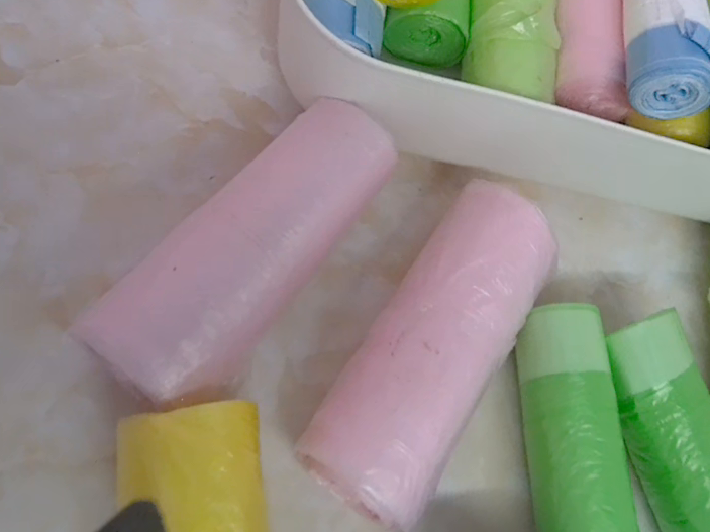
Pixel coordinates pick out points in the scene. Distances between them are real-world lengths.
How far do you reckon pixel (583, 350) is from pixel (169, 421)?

Going straight from pixel (583, 350) to pixel (169, 421) covers 15.9 centimeters.

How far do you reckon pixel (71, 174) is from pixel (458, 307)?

Going straight from pixel (71, 174) to pixel (458, 307) covers 16.7 centimeters.

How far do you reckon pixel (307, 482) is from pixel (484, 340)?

Going straight from pixel (307, 482) to pixel (484, 340) covers 8.5 centimeters.

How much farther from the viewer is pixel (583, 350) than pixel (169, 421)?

Relative to pixel (169, 421), pixel (583, 350) is further back by 4.0 centimeters.

